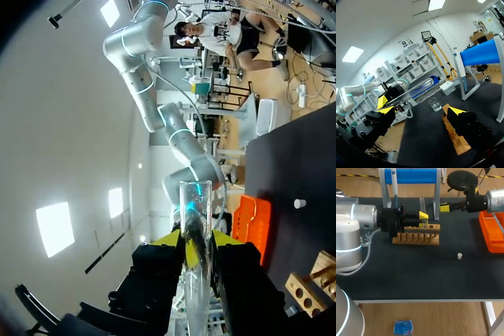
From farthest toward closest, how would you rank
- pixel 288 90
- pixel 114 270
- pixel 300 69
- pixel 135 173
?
pixel 135 173 → pixel 114 270 → pixel 288 90 → pixel 300 69

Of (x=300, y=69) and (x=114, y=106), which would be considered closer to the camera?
(x=300, y=69)

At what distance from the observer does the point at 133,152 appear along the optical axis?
4.114 m

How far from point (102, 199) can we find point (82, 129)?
1.337 m

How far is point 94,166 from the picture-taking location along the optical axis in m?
2.387

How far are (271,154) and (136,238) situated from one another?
439.2cm

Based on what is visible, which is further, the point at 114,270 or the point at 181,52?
the point at 181,52

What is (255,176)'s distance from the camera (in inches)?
20.50

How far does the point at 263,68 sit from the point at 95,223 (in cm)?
326.3

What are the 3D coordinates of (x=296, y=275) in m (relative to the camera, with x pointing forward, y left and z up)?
(0.130, -0.212, -0.191)

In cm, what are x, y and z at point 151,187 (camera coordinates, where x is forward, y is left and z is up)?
(547.5, 61.7, -70.5)

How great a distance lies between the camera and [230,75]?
321.9 cm

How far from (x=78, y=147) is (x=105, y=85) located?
4.410ft

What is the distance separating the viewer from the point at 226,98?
148.03 inches

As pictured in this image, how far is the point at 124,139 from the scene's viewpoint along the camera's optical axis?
361.7 centimetres

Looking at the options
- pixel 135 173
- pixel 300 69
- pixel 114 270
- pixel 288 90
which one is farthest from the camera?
pixel 135 173

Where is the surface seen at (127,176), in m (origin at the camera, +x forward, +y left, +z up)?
(3.885, 1.103, -0.223)

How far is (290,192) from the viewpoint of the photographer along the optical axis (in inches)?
11.41

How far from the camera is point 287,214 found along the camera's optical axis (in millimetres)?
290

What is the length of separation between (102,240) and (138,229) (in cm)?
191.6

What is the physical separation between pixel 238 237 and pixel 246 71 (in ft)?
9.673

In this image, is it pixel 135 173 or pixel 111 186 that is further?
pixel 135 173

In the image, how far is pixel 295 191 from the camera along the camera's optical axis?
26.5cm
